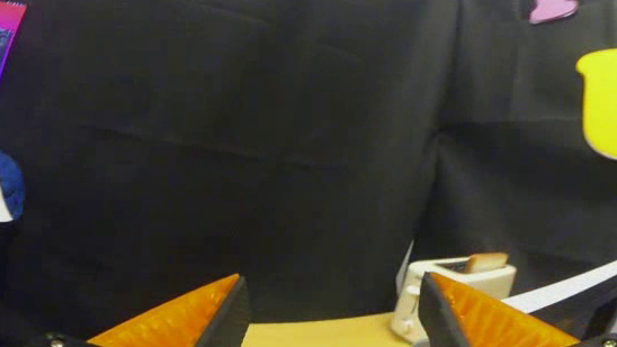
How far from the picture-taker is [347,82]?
94.2 centimetres

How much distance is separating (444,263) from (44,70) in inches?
36.85

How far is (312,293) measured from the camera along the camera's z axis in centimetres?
95.1

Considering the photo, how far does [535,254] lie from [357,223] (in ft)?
1.561

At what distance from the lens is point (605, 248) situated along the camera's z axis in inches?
23.13

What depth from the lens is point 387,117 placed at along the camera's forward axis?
998 mm

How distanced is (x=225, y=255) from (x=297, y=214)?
0.213 metres

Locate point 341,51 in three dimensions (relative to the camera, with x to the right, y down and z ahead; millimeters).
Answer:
(85, -371, 927)

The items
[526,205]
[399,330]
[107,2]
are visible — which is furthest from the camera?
[526,205]

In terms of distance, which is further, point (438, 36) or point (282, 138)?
point (438, 36)

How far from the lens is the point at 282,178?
0.897m

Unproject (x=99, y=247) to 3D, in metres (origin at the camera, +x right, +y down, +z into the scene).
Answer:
(-0.483, 0.207, 0.743)

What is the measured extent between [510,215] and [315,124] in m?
0.570

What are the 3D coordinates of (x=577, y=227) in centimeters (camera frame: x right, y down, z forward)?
(59.3, 15.8, 66.3)

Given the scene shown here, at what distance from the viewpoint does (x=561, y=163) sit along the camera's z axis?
2.392ft

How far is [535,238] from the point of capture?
76.0 cm

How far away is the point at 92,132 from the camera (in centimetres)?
71.3

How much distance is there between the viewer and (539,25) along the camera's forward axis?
82.9 cm

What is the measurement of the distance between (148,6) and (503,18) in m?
1.041

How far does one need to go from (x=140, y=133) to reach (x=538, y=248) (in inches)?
38.12

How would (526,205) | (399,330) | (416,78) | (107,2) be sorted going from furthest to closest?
(416,78)
(526,205)
(107,2)
(399,330)

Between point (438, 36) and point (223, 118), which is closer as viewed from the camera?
point (223, 118)

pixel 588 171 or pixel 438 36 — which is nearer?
pixel 588 171
